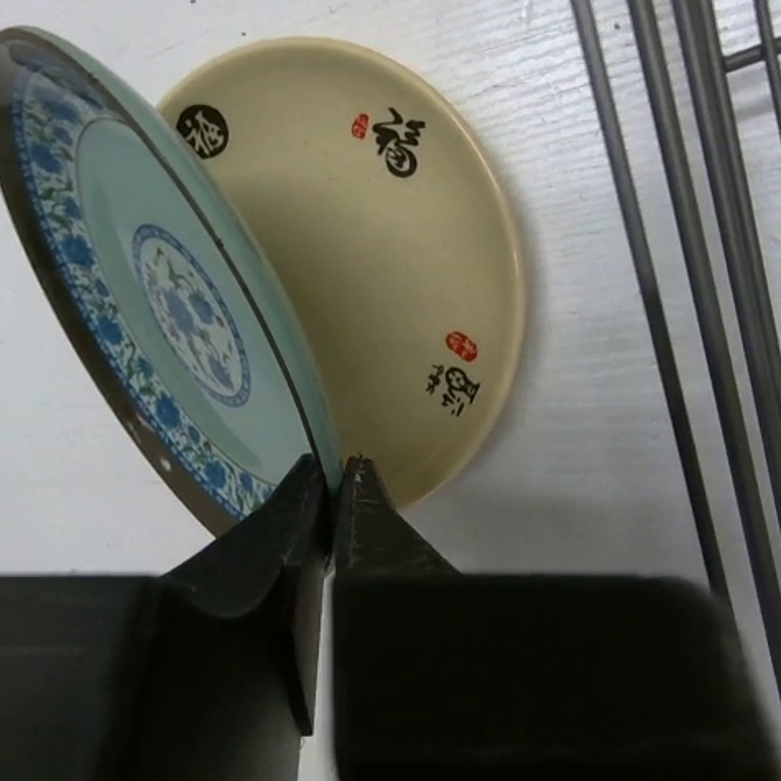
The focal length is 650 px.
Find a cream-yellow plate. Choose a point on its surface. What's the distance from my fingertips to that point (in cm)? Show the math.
Where the fingertips would meet: at (337, 473), depth ~ 14.9 cm
Cream-yellow plate: at (367, 193), depth ~ 20.0 cm
Ahead = object depth - fingertip depth = 20.0 - 14.9 = 5.1 cm
Right of the fingertips ~ 0.7 cm
Down from the fingertips ~ -8.1 cm
Total distance = sqrt(ahead**2 + right**2 + down**2) = sqrt(5.1**2 + 0.7**2 + (-8.1)**2) = 9.6 cm
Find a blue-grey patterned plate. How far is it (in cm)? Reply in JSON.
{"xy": [173, 311], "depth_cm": 18.9}
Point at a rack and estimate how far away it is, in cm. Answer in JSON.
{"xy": [707, 64], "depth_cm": 15.9}
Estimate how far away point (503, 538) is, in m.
0.207
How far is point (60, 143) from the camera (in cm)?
16.7
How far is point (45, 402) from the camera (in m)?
0.281
